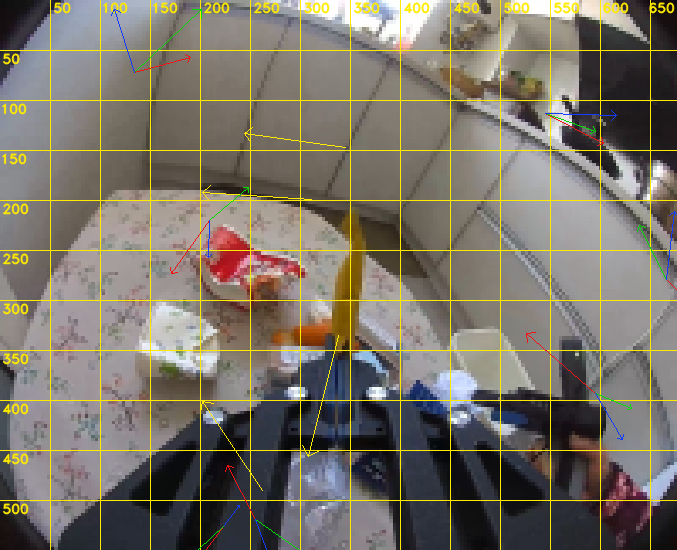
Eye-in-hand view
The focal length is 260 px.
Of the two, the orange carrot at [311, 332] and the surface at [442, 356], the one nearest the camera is the orange carrot at [311, 332].
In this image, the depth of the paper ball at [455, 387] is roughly 11 inches.
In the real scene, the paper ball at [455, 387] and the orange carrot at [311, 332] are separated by 8 inches, point to point.
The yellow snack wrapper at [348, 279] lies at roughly 5 inches from the camera.
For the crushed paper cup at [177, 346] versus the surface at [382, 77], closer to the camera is the crushed paper cup at [177, 346].
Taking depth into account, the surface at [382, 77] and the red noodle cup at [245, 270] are 37 inches apart.
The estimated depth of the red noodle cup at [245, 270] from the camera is 12 inches.
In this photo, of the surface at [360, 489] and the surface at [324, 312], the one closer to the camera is the surface at [360, 489].
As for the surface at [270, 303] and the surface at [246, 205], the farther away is the surface at [246, 205].
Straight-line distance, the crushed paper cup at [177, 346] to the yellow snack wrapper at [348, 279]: 8 inches.
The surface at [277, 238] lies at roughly 17 inches from the camera.
